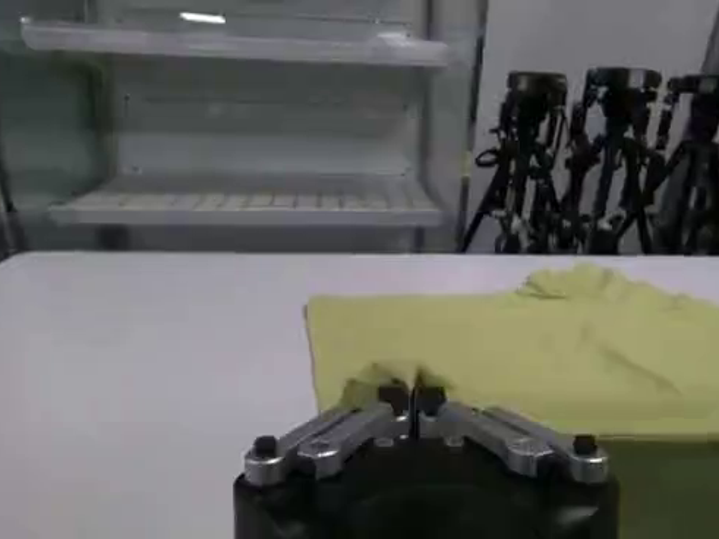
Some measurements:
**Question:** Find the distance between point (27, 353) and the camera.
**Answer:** 17.6 inches

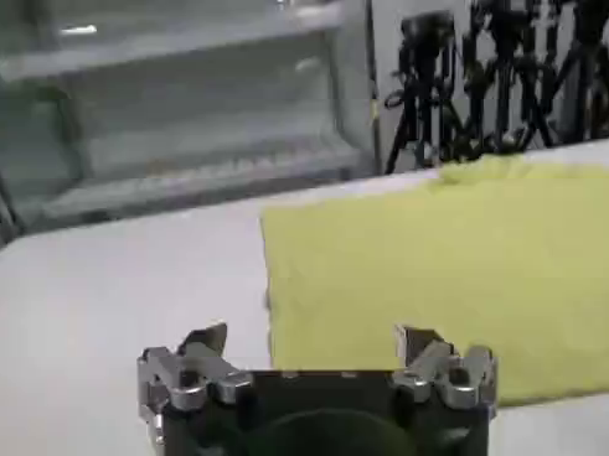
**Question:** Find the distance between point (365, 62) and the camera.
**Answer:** 39.1 inches

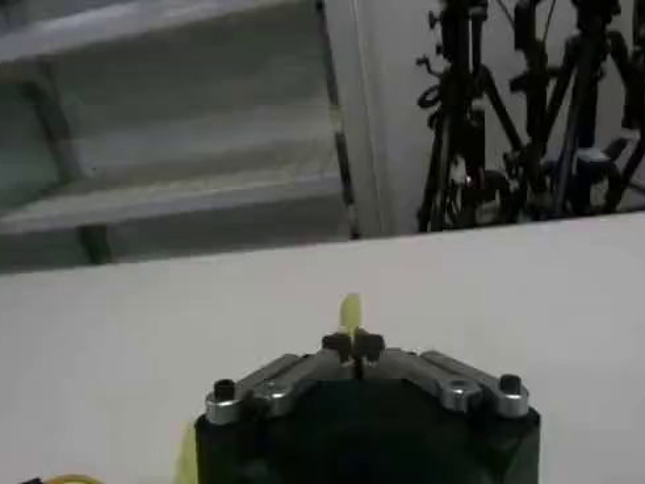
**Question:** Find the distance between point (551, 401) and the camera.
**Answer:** 8.3 inches

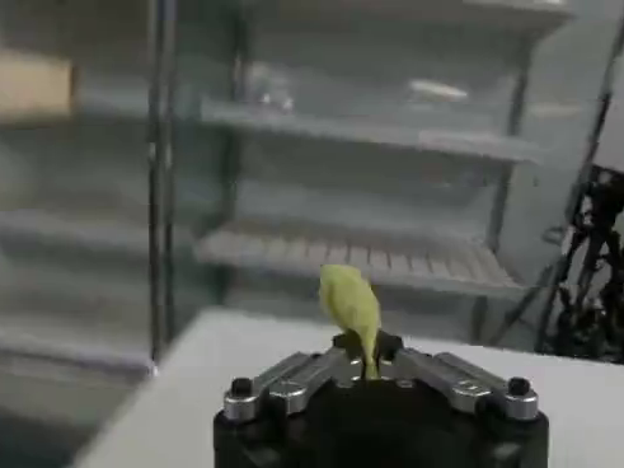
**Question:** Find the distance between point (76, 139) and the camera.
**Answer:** 57.5 inches

